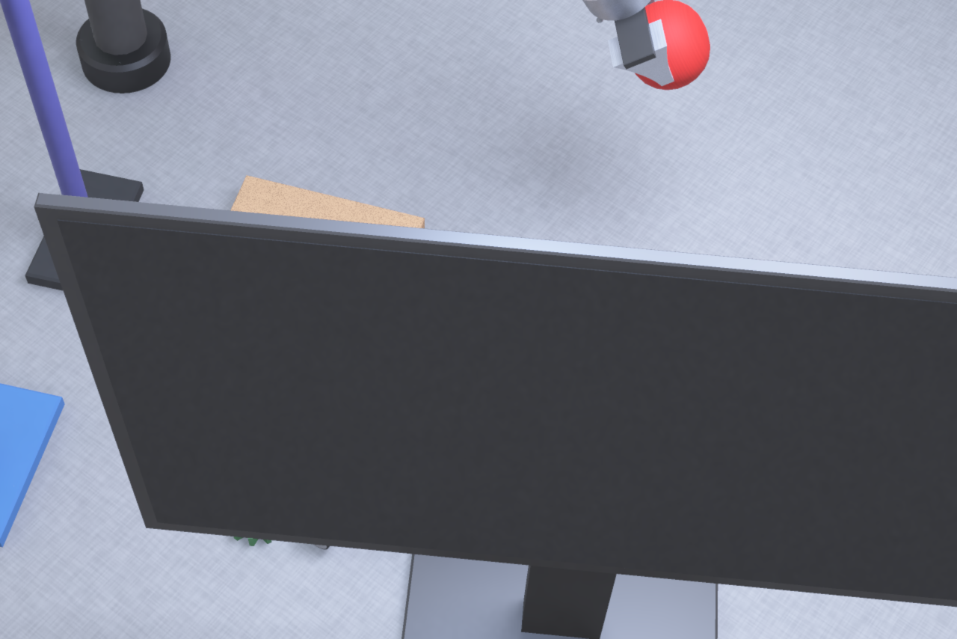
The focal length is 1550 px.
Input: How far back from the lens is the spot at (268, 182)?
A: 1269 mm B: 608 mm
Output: A
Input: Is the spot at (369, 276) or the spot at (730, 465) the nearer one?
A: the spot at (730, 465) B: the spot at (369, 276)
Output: B
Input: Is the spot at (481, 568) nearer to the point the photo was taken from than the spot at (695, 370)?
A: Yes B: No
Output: B
